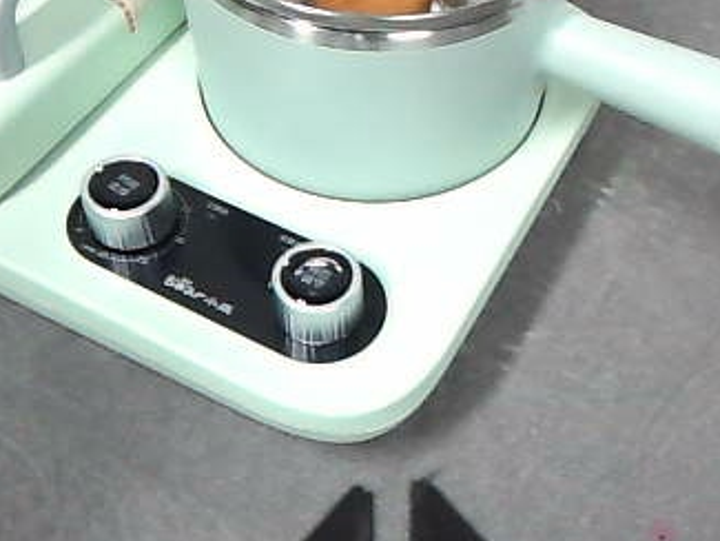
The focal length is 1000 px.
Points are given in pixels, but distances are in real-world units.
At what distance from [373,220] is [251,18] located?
0.312ft

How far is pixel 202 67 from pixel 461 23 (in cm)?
11.8

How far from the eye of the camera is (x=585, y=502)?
387mm

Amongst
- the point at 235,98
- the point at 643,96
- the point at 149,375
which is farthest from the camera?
the point at 149,375

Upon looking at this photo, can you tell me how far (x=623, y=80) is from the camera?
1.206 ft

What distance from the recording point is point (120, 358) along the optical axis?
1.391ft

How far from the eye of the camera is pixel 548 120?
0.435m

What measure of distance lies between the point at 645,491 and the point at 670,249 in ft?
0.410

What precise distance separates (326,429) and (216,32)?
5.95 inches

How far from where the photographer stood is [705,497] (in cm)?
38.9

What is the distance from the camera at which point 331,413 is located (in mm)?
349

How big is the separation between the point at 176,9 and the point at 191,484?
0.211 metres

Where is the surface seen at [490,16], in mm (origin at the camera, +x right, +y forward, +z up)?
(45, 345, 88)

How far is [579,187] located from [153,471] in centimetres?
24.1

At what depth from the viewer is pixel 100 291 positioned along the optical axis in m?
0.376

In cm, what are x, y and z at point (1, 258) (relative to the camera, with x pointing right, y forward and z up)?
(-13.7, 38.6, 0.5)

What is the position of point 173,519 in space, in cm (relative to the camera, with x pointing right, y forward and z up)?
(-7.1, 38.1, -9.5)

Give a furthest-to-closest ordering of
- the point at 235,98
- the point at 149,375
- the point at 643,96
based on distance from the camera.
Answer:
the point at 149,375
the point at 235,98
the point at 643,96

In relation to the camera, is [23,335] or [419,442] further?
[23,335]

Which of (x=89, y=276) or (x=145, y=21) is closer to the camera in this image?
(x=89, y=276)

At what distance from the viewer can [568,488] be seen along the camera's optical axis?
1.281 ft

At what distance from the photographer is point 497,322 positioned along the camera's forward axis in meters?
0.437
